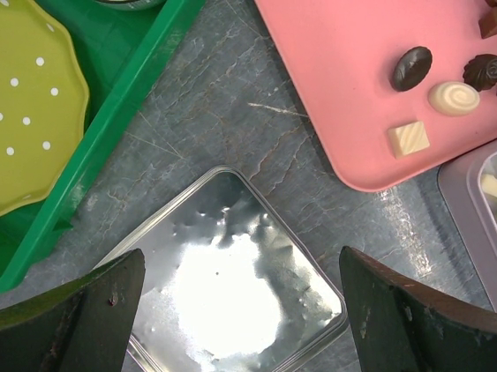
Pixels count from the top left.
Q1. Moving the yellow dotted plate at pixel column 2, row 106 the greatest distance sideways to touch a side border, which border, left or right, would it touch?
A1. Right

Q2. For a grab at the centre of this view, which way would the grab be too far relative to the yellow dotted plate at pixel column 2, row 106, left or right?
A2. Right

